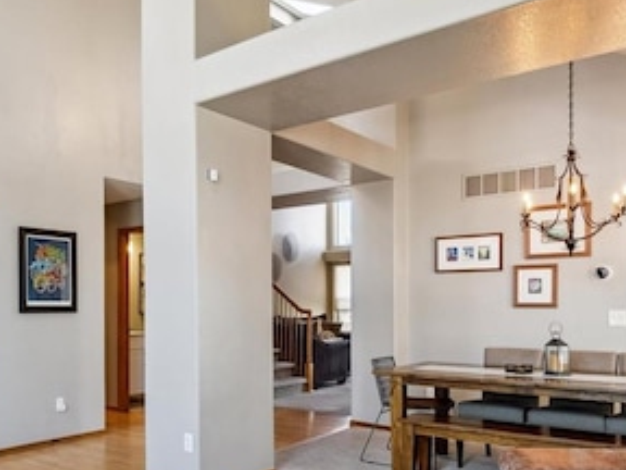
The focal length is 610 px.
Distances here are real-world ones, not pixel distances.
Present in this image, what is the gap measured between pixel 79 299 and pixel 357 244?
2.97 metres

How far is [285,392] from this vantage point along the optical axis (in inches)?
344

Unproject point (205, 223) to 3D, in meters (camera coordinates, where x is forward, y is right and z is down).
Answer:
(3.92, -0.71, -0.07)

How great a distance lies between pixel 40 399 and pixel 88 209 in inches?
71.8

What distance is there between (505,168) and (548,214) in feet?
2.07

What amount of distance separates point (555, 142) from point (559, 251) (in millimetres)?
1005

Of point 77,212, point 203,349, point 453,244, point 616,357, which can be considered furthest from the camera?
point 453,244

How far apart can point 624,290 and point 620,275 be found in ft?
0.45

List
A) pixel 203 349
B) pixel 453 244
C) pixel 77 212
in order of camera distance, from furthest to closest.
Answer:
pixel 453 244 → pixel 77 212 → pixel 203 349

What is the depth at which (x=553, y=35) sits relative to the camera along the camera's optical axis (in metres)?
3.23

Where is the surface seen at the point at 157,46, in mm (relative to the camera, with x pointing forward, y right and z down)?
(4203, -1067, -1236)

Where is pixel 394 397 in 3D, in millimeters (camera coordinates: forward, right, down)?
(4431, 566, 1183)

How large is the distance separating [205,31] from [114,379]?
467cm

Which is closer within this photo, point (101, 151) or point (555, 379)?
point (555, 379)

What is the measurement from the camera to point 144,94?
13.9 ft

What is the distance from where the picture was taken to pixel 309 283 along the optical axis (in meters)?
13.1

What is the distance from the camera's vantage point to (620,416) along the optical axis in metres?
4.12

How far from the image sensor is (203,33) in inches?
160

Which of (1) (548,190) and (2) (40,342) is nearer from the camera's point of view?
(2) (40,342)

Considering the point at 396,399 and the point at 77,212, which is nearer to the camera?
the point at 396,399

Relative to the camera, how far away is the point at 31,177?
515cm

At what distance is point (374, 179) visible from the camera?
261 inches

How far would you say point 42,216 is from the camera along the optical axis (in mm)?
5207
